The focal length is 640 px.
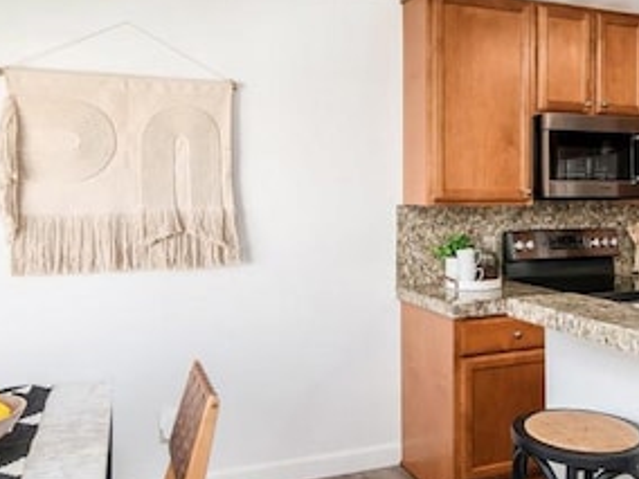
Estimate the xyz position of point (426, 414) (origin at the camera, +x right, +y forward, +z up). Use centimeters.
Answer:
(54, 309, -87)

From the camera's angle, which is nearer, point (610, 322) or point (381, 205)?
point (610, 322)

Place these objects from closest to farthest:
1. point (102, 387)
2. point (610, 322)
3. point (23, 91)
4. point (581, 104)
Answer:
point (610, 322) < point (102, 387) < point (23, 91) < point (581, 104)

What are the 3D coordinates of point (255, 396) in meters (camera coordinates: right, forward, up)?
(-0.30, 3.15, -0.78)

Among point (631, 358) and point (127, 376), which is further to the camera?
point (127, 376)

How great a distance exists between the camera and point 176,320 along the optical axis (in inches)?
120

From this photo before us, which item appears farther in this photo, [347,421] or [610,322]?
[347,421]

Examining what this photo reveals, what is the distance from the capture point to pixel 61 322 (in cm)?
291

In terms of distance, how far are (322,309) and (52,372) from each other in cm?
124

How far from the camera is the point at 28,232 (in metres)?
2.83

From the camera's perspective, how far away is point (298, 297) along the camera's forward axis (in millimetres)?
3217

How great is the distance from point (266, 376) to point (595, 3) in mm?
2582

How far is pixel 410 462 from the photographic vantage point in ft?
10.7

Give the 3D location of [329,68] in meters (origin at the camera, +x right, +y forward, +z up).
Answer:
(0.07, 3.25, 0.86)

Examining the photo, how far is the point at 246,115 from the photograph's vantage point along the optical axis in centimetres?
313

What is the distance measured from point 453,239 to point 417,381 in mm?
756

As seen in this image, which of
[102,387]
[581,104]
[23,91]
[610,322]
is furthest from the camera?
[581,104]

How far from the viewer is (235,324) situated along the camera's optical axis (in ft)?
10.2

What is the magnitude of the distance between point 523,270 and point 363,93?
133 centimetres

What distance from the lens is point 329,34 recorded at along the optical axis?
324cm

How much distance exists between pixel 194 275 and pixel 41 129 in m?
0.89

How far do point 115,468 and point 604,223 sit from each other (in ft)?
9.82

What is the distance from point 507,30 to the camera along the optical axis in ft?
10.5
